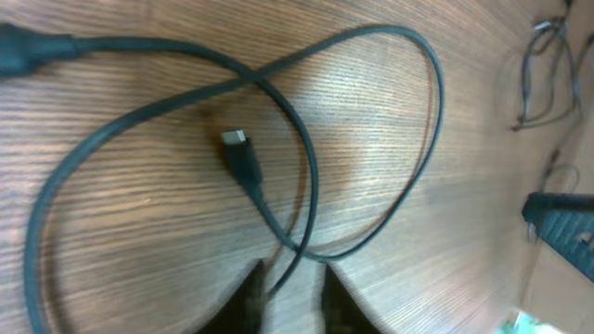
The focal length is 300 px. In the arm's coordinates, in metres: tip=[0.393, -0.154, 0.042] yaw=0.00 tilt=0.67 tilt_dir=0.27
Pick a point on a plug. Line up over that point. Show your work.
Plug: pixel (32, 49)
Spot straight below the gripper: (219, 212)
Gap right in the picture ≈ -0.054 m
Gap up in the picture ≈ 0.067 m
Picture right, in the arm's axes = (cos(yaw), sin(yaw)) = (cos(0.00), sin(0.00)) = (1.000, 0.000)
Picture up, in the arm's axes = (-sin(yaw), cos(yaw)) = (0.000, 1.000)
Move = gap right * picture right + gap up * picture up = -0.054 * (1.000, 0.000) + 0.067 * (0.000, 1.000) = (-0.054, 0.067) m
Goal = tip + move = (0.393, -0.154) + (-0.054, 0.067) = (0.339, -0.087) m
Distance to move = sqrt((-0.054)^2 + 0.067^2) = 0.086 m
Lined up to begin with (within 0.02 m)? 0.086 >= 0.02, so no
